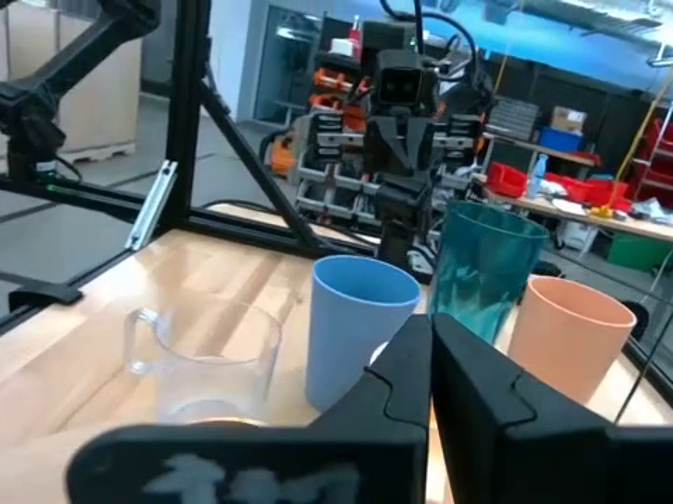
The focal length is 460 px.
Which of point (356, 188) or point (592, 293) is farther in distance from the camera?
point (356, 188)

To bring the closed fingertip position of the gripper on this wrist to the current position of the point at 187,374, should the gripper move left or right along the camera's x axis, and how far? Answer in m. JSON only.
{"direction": "left", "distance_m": 0.103}

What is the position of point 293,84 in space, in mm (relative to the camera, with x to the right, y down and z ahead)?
(-450, -1822, 5016)

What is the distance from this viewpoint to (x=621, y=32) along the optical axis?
421.1cm

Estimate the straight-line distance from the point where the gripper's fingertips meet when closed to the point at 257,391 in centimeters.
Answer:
19.3

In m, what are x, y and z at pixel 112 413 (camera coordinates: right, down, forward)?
(-0.172, 0.126, 0.370)

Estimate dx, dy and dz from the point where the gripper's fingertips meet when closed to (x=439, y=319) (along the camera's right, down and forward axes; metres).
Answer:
(0.001, -0.004, -0.009)

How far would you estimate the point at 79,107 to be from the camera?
12.145 ft

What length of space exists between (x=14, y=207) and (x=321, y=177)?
1.871 m

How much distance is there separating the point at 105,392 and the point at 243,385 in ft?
0.607

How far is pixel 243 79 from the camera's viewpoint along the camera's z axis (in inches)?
198.58

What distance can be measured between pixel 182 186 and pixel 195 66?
0.179 m

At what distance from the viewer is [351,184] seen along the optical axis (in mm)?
2305

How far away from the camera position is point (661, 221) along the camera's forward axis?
2442mm

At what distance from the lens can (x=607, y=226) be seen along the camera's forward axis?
2.187m

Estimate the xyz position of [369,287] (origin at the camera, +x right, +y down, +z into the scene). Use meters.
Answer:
(0.027, 0.029, 0.366)

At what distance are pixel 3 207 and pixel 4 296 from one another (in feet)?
3.565

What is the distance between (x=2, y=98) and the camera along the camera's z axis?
0.726 metres

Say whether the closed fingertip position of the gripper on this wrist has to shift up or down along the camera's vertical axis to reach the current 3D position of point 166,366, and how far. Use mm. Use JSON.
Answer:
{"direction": "down", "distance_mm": 44}

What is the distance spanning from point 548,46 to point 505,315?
4.871m

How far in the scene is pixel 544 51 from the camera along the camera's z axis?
169.79 inches

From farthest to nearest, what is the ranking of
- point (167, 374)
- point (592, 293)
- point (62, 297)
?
point (62, 297)
point (592, 293)
point (167, 374)

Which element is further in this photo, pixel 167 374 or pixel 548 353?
pixel 548 353

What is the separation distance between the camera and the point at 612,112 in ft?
13.874

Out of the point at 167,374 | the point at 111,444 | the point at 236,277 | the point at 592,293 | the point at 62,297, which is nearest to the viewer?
the point at 111,444

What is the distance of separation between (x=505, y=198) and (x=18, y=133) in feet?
6.419

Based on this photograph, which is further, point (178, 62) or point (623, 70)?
point (623, 70)
